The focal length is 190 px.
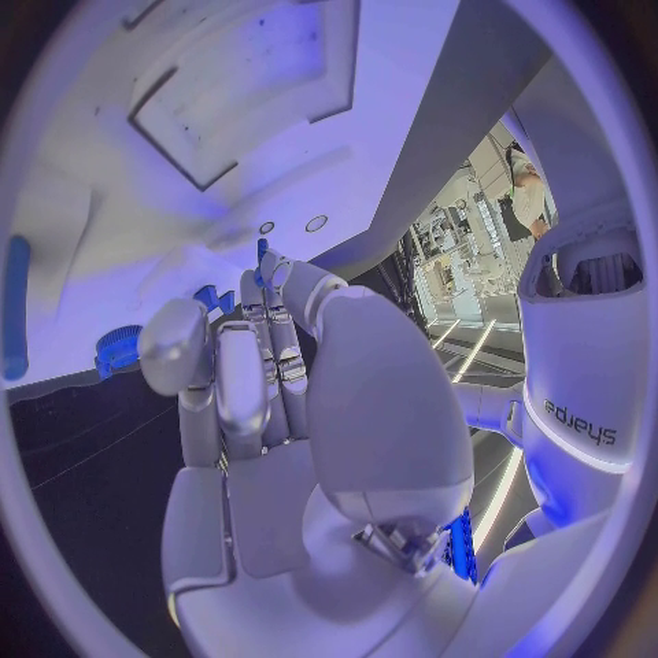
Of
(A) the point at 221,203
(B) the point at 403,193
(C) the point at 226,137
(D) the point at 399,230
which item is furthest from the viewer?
(D) the point at 399,230

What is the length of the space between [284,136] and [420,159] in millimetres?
150

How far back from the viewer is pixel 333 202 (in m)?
0.151

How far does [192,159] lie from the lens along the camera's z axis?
0.043m

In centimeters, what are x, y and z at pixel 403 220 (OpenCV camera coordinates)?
(15.4, -16.4, 30.7)

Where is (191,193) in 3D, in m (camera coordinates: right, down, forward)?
(-0.067, -0.055, 0.070)

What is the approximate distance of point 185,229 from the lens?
8.8 cm

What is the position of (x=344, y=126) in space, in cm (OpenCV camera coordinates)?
(1.3, -9.1, 8.0)

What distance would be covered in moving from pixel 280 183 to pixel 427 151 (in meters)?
0.147

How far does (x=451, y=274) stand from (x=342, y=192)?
357.2cm

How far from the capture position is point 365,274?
0.727 metres

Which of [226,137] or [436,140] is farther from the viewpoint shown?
[436,140]

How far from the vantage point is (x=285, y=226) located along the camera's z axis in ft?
0.484

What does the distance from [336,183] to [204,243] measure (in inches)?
4.09

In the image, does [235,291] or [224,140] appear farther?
[235,291]

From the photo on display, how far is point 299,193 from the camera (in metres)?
0.116

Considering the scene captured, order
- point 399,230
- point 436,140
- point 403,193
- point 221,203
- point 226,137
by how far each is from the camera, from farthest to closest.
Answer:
point 399,230
point 403,193
point 436,140
point 221,203
point 226,137

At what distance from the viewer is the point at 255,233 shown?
0.431ft

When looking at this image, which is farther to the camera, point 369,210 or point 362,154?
point 369,210

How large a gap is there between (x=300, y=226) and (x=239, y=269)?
0.068 meters

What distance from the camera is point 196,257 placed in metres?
0.114

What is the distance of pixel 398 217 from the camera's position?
282 mm

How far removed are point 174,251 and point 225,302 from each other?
0.316ft
